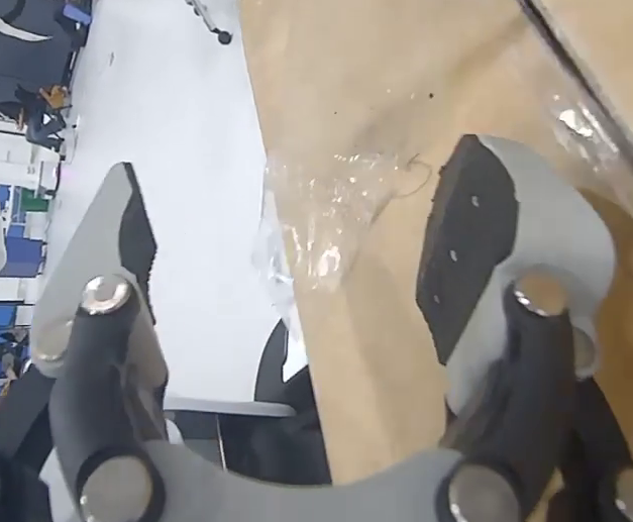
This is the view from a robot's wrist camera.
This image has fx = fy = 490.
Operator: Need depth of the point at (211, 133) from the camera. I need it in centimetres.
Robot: It's roughly 221.1 centimetres from the lens.
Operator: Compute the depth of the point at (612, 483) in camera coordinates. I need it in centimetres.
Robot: The camera is 7.5 centimetres from the point at (612, 483).
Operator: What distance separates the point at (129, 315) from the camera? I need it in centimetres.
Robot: 7.6 centimetres or so.
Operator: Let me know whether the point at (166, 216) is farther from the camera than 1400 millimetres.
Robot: Yep.
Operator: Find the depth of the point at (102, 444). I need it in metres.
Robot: I'd estimate 0.070 metres.
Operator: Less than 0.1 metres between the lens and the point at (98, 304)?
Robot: Yep.
